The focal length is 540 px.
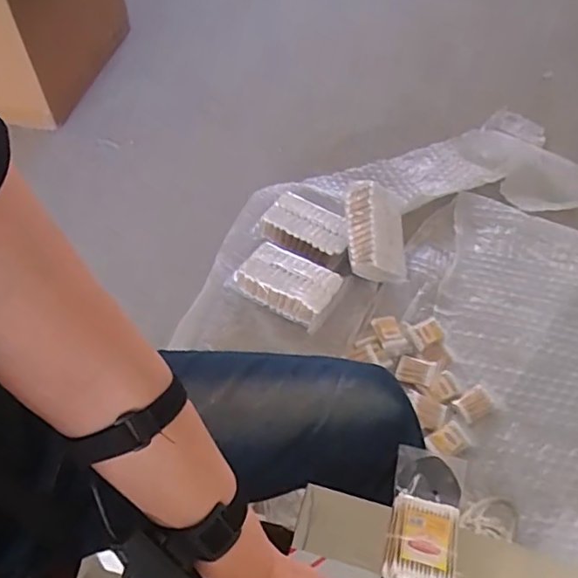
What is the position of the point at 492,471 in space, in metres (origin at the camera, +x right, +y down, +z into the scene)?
(0.369, 0.331, 0.979)

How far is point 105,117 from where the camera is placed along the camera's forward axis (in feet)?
6.822

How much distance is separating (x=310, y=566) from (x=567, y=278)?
3.249 feet

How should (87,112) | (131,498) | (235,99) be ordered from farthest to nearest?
(87,112) > (235,99) > (131,498)

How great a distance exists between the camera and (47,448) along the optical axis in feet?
1.352

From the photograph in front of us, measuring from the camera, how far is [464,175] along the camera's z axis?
4.619 feet

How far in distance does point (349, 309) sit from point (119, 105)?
1.415 m

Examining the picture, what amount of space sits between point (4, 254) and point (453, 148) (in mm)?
1346

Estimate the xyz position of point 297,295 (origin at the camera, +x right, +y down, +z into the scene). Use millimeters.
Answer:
(17, 13, 1112)

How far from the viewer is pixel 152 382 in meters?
0.375

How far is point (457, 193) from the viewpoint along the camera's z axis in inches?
53.40

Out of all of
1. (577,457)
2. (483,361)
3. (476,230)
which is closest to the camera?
(577,457)

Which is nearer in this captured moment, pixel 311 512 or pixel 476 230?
pixel 311 512

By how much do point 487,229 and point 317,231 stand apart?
418mm

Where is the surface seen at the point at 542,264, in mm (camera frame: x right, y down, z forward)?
(579, -55, 1233)

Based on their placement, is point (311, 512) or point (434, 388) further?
point (434, 388)

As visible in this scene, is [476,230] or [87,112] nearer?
[476,230]

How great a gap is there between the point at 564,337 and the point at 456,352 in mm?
234

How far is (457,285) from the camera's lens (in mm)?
1198

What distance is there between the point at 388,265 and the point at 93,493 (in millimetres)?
858

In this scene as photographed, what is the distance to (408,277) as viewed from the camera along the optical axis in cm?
122.0

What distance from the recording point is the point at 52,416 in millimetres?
358

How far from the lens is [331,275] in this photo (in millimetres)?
1141
